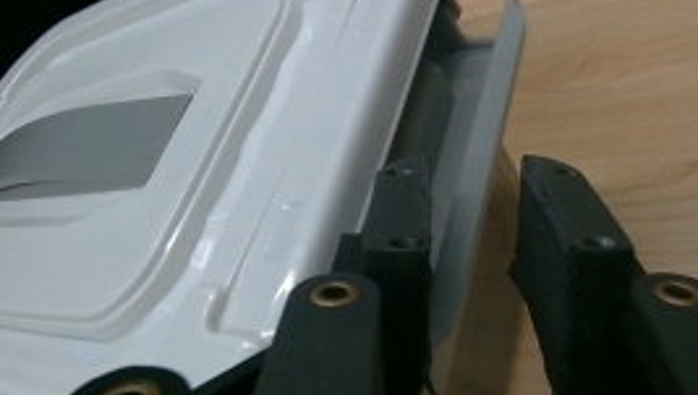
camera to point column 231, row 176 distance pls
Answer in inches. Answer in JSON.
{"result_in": 5.1}
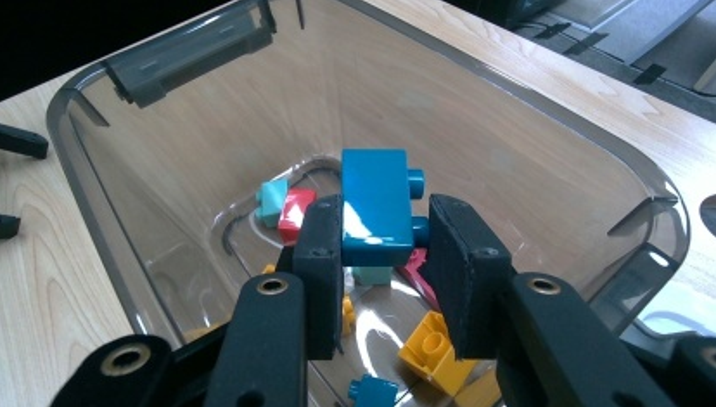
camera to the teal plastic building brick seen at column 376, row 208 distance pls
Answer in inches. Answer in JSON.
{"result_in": 4.1}
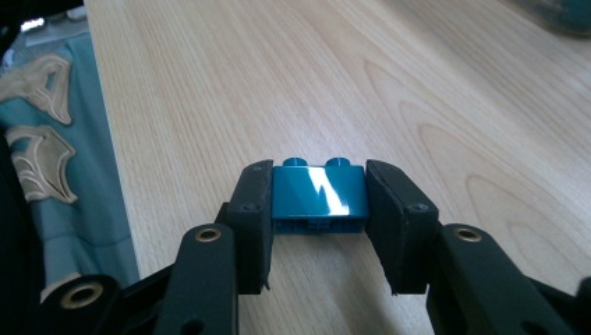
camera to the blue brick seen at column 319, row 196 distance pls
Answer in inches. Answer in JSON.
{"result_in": 3.5}
